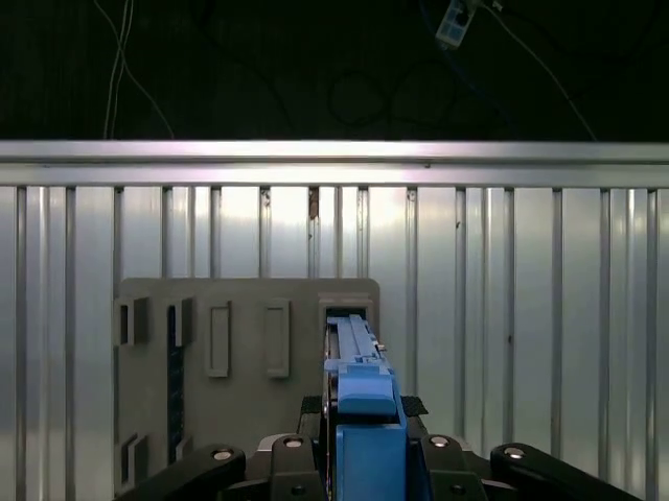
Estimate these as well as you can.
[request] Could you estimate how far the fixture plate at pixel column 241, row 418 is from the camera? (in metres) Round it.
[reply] That's 0.33 m.
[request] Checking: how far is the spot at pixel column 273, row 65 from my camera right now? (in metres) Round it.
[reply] Its depth is about 1.17 m.
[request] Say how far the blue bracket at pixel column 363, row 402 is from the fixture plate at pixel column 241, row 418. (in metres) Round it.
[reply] About 0.23 m, straight-line.
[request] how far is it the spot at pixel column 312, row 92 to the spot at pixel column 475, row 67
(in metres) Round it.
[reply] Around 0.47 m, point to point.
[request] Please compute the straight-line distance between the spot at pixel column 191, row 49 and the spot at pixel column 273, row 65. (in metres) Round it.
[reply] Somewhere around 0.24 m.
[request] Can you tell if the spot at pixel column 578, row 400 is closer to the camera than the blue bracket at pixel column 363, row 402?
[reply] no
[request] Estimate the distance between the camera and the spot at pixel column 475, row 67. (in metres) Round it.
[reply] Looks like 1.16 m.
